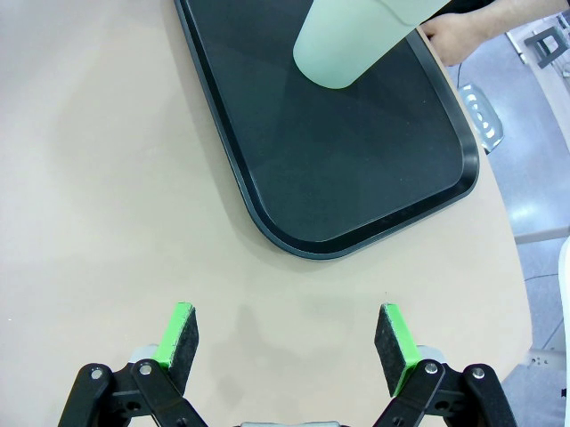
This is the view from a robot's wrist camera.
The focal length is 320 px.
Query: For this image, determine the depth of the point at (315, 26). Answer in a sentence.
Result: Its depth is about 8.4 inches.
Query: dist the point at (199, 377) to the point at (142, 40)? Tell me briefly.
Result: Approximately 11.3 inches.
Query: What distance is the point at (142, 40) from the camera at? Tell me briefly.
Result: 9.3 inches from the camera.
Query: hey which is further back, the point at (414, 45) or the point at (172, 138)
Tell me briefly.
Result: The point at (414, 45), I'd say.
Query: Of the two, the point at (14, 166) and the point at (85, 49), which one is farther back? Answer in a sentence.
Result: It would be the point at (85, 49).
